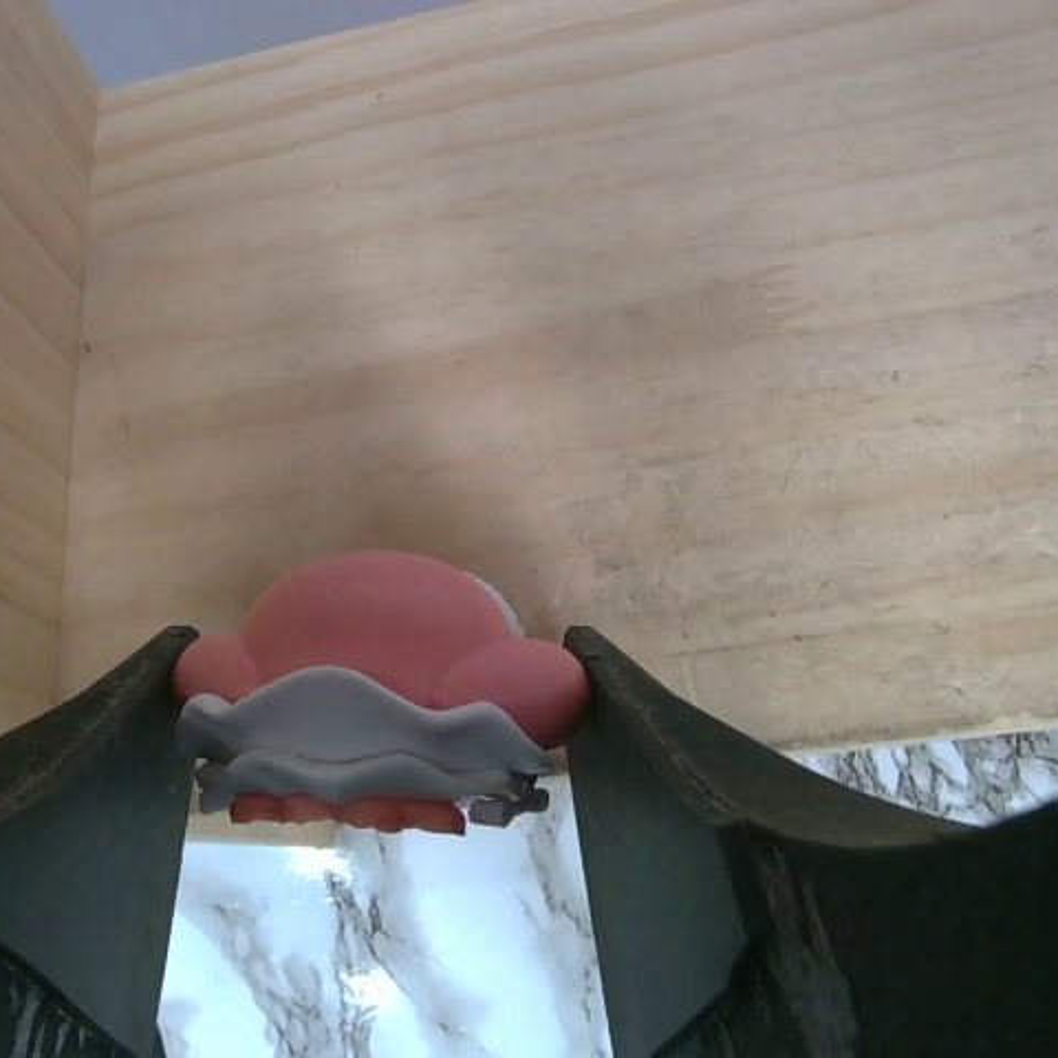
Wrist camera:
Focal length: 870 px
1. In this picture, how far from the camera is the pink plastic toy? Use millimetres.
104 millimetres
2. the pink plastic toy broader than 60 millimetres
No
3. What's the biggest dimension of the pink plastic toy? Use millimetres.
56 millimetres
